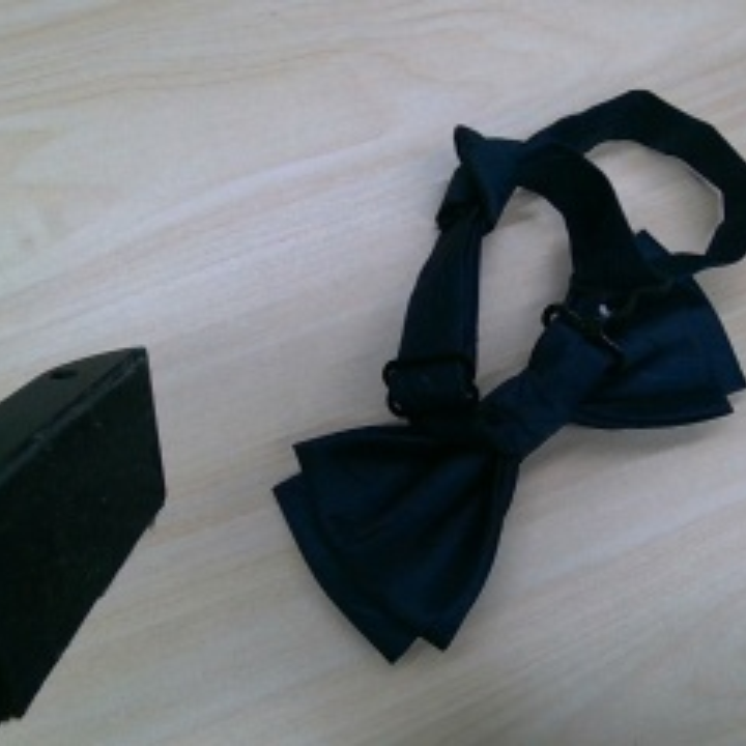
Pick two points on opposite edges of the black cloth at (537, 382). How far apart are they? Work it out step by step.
Real span ≈ 15.0 cm
Opposite edges: (399, 653), (676, 110)
Apparent span = √((676 - 399)² + (653 - 110)²) = 610 px
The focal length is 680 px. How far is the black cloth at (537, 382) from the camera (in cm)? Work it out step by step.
Distance = focal length · real span / apparent span = 680 · 15.0 / 610 = 16.7 cm
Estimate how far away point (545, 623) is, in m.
0.161
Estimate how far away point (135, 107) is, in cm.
17.6
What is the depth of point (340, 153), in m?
0.179
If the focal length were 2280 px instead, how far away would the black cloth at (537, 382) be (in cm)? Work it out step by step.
Distance = focal length · real span / apparent span = 2280 · 15.0 / 610 = 56.1 cm
